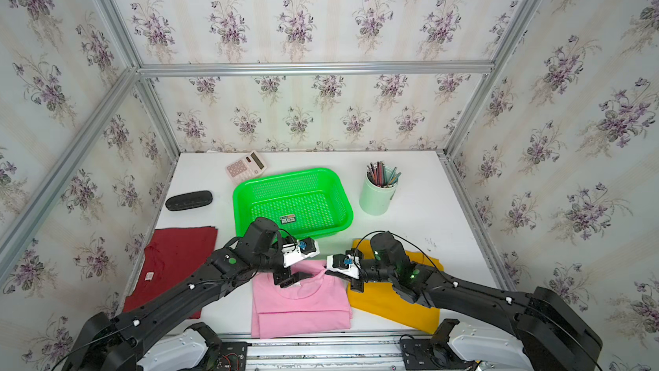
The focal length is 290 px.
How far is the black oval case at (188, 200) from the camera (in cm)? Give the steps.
Physical span ≈ 16.6 cm
Opposite edges: (165, 205), (212, 195)
Span in the image = sqrt((212 - 165)^2 + (205 - 195)^2) = 48 px
Depth = focal length * physical span / span in the image = 290 * 16.6 / 48 = 100.3 cm
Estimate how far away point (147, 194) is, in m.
1.065
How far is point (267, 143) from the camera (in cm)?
124.5
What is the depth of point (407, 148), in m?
1.270
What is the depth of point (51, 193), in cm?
61.4
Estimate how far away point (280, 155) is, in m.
1.235
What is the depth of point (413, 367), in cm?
73.0
